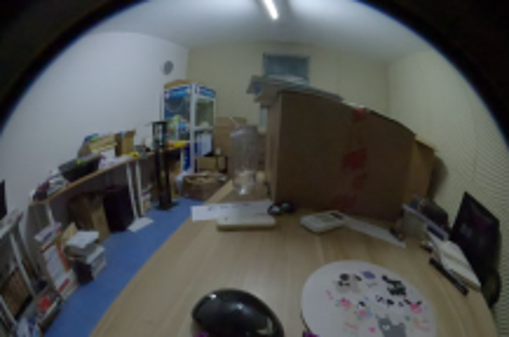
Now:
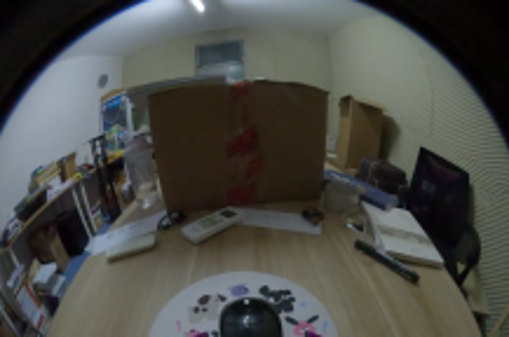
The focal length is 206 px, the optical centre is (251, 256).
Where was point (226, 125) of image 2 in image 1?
[345, 140]
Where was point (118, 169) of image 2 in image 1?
[174, 159]
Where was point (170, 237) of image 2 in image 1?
[286, 222]
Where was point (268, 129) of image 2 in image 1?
[374, 154]
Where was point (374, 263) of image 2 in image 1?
[441, 276]
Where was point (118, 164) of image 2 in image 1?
[176, 155]
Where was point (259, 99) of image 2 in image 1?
[371, 126]
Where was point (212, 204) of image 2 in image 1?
[317, 205]
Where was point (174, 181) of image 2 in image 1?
[291, 175]
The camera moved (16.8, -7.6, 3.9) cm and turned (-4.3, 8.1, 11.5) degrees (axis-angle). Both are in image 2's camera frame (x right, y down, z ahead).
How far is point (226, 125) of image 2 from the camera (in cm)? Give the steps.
Same point in image 1: (345, 140)
Lens distortion: too large to triangulate
Depth: about 38.1 cm
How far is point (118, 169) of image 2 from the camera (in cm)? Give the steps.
Same point in image 1: (174, 159)
Lens distortion: too large to triangulate
Depth: about 241.3 cm
